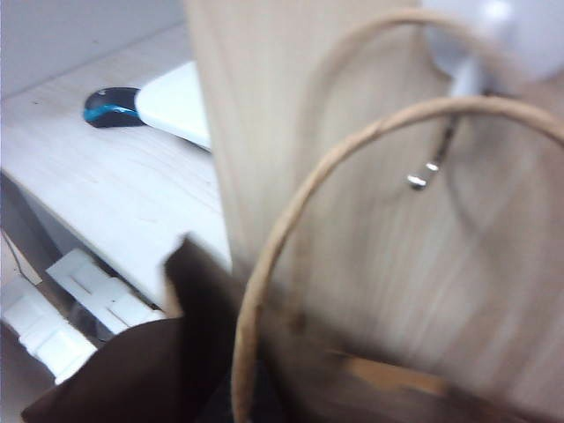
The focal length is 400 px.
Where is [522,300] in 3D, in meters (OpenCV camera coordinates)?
(0.065, 0.025, 0.112)

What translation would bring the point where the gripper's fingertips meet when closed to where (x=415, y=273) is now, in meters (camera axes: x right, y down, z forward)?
(0.051, -0.016, 0.036)

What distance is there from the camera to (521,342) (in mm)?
121

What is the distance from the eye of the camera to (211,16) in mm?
120

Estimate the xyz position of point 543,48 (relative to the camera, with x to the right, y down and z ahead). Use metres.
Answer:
(0.045, -0.029, 0.071)

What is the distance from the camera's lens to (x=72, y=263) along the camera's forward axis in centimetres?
69.4

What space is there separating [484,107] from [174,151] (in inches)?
17.41

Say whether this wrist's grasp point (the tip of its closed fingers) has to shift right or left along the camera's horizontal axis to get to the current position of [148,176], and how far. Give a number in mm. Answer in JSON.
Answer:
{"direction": "left", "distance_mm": 148}

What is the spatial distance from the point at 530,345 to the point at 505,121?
2.87 inches

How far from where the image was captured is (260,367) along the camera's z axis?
8.9 cm

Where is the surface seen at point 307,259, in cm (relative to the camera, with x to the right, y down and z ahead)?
(0.9, 2.1, 16.7)

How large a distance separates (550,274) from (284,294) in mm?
117

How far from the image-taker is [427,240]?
4.74 inches

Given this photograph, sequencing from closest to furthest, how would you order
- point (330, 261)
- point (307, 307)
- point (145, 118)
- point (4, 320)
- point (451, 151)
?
point (451, 151), point (330, 261), point (307, 307), point (145, 118), point (4, 320)

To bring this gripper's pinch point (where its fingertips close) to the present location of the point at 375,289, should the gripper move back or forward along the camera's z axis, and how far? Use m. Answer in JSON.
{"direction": "forward", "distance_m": 0.055}

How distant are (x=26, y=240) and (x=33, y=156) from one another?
273 millimetres

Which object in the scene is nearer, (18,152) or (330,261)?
(330,261)

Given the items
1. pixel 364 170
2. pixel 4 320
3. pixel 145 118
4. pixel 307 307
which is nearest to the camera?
pixel 364 170

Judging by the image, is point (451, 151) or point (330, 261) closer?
point (451, 151)

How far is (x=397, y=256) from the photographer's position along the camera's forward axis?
0.133 metres

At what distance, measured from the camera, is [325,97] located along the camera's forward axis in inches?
4.42

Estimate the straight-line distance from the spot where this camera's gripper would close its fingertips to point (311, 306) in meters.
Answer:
0.095

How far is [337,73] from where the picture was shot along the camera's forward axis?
0.346 ft

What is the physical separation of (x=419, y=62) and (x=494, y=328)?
0.085 metres

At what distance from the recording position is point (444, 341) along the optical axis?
5.66 inches

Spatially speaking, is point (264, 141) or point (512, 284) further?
point (264, 141)

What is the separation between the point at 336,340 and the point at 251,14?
0.146 m
